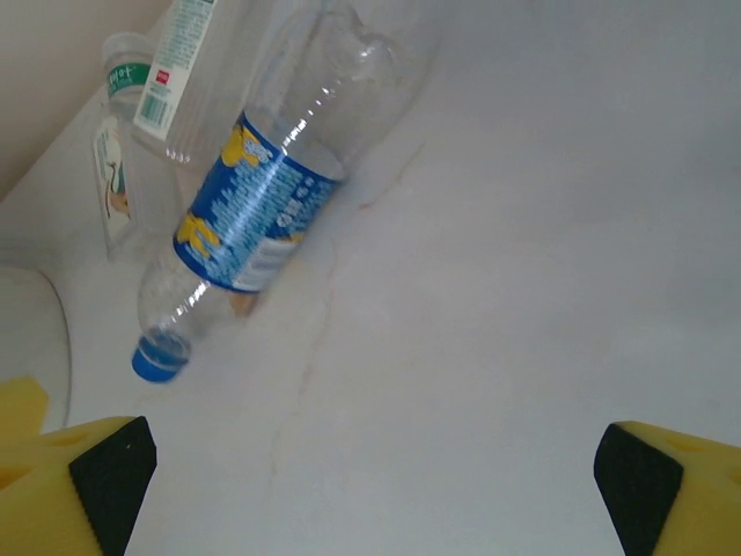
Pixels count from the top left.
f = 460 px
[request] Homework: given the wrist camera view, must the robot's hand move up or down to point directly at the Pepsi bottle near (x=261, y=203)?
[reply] Up.
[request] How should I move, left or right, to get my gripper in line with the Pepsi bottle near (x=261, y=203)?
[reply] Left.
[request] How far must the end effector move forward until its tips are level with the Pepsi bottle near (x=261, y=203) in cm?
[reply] 12.9 centimetres.
